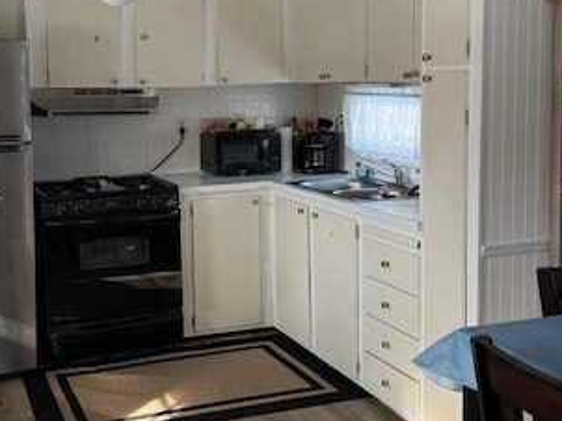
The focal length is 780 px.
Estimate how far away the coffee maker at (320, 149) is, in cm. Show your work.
Endpoints: (293, 152), (341, 152)
Real span ≈ 31.2 cm
Apparent span = 341 − 293 = 48 px
Distance from the camera = focal length × real span ÷ apparent span = 780 × 31.2 ÷ 48 = 507.0 cm
